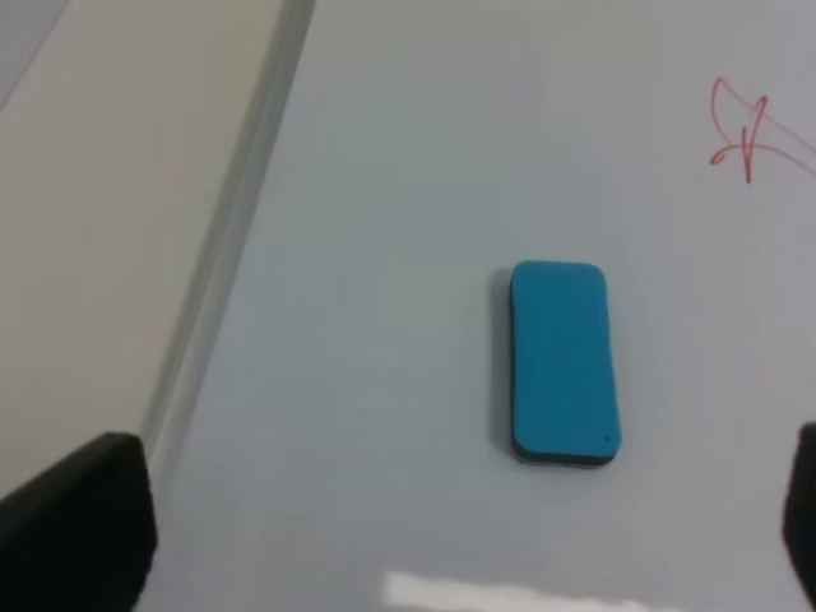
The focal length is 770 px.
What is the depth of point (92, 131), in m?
0.445
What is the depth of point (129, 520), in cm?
11.6
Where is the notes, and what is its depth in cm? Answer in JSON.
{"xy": [754, 134], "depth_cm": 47.8}
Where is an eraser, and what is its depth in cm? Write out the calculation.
Position in the image: (561, 360)
Endpoints: (512, 363), (613, 362)
Apparent size = sqrt((613 - 512)^2 + (363 - 362)^2) = 101 px
Actual size ≈ 4.8 cm
Depth = focal length * actual size / apparent size = 770 * 4.8 / 101 = 36.6 cm
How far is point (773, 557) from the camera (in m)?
0.331
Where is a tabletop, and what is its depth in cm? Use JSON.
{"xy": [102, 193], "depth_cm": 42.2}
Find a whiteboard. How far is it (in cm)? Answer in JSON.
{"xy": [383, 255], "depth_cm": 41.3}
